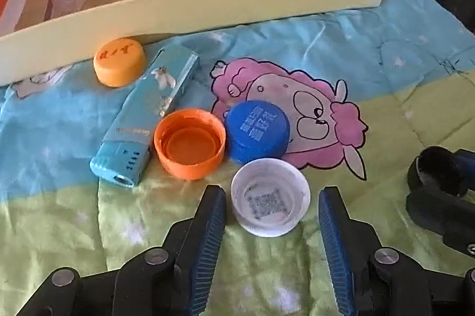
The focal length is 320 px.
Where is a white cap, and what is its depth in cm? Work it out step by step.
Location: (270, 192)
Edges: (270, 158), (270, 237)
Span in the image = 237 − 158 = 79 px
Real span ≈ 3.1 cm
Depth = focal length × real span / span in the image = 320 × 3.1 / 79 = 12.6 cm
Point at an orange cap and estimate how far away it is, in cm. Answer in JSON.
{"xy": [119, 61], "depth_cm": 15.7}
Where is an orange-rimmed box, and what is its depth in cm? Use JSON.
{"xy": [7, 54], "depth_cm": 13.6}
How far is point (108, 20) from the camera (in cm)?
15.8
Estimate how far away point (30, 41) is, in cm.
14.0
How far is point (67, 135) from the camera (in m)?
0.136
